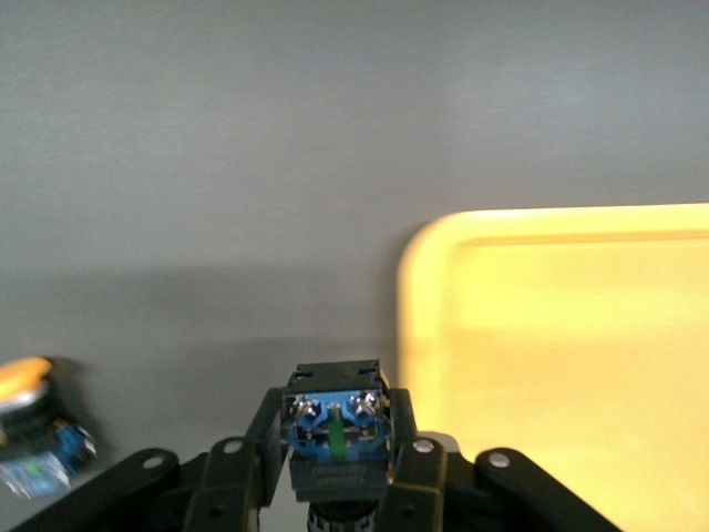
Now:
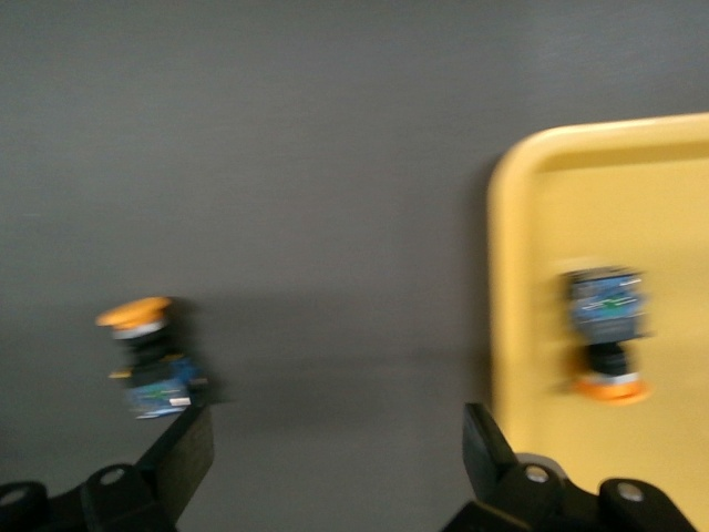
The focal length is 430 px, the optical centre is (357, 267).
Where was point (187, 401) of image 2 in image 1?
[66, 475]
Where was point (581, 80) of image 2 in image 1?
[499, 156]
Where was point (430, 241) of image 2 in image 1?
[341, 310]
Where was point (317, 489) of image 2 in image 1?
out of view
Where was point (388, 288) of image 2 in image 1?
[295, 356]
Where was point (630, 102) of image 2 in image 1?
[547, 182]
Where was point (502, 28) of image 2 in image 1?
[422, 96]
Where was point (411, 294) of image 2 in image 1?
hidden
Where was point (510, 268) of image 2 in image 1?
[417, 351]
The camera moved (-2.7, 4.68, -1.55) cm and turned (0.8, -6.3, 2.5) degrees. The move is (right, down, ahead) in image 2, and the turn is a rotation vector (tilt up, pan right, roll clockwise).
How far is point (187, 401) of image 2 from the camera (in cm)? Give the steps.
Match in image 1: (66, 475)
Lens distortion: small
With the camera's turn undone = (66, 475) rotated by (-0.8, 6.3, -2.5) degrees = (137, 480)
Disparity in y = 480 − 401 = 79 px
Pixels from centre = 480 − 267 = 213 px
Depth = (focal length × move down − pixels from centre × move ahead) / disparity = (430 × 4.68 − 213 × (-1.55)) / 79 = (2012.4 − (-330.15)) / 79 = 2342.55 / 79 = 29.7 cm
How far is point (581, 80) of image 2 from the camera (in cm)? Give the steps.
Match in image 1: (499, 156)
Lens distortion: small
With the camera's turn undone = (499, 156) rotated by (-0.8, 6.3, -2.5) degrees = (548, 150)
Disparity in y = 150 − 80 = 70 px
Pixels from centre = 150 − 267 = -117 px
Depth = (focal length × move down − pixels from centre × move ahead) / disparity = (430 × 4.68 − (-117) × (-1.55)) / 70 = (2012.4 − 181.35) / 70 = 1831.05 / 70 = 26.2 cm
